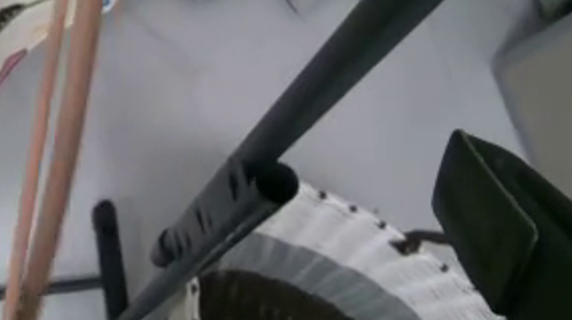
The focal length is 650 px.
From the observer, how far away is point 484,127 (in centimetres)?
143.8

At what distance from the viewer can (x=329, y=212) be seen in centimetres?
76.1

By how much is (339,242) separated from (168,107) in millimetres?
508

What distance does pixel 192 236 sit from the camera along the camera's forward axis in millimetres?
509

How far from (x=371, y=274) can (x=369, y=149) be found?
500mm

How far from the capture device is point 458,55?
4.823 ft

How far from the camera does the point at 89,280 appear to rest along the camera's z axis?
3.344 ft

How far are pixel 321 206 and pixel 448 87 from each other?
2.512 ft

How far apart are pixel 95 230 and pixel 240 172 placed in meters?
0.716

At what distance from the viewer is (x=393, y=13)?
246mm

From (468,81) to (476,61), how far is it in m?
0.057

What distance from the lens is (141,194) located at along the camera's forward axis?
111.7 centimetres

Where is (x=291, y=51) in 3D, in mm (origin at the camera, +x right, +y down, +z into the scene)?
(5, -215, 1324)

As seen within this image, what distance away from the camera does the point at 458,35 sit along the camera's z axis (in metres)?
1.488

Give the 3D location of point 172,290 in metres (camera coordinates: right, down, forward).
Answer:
(-0.116, 0.134, 0.659)

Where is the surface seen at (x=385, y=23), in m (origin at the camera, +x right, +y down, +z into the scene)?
(0.035, -0.050, 0.252)

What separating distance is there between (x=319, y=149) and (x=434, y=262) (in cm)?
55.1

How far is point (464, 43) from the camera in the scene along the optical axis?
148.6 centimetres
